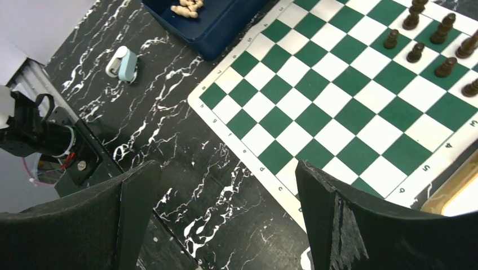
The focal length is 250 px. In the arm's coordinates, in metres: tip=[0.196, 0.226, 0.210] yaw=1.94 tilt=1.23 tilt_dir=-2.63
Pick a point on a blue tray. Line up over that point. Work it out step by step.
Blue tray: at (208, 32)
Going straight down, the gripper lands at: (285, 194)
Error right in the picture ≈ -0.092 m
Error up in the picture ≈ 0.245 m
Picture right, in the arm's axes = (cos(yaw), sin(yaw)) = (cos(1.94), sin(1.94)) = (-0.361, 0.933)
Picture up, in the arm's axes = (-sin(yaw), cos(yaw)) = (-0.933, -0.361)
Move = error right · picture right + error up · picture up = -0.092 · (-0.361, 0.933) + 0.245 · (-0.933, -0.361) = (-0.195, -0.174) m
New position = tip + move = (0.196, 0.226) + (-0.195, -0.174) = (0.001, 0.052) m
Distance to move = √((-0.195)² + (-0.174)²) = 0.261 m
Lined up to begin with (within 0.02 m)? 0.261 ≥ 0.02, so no
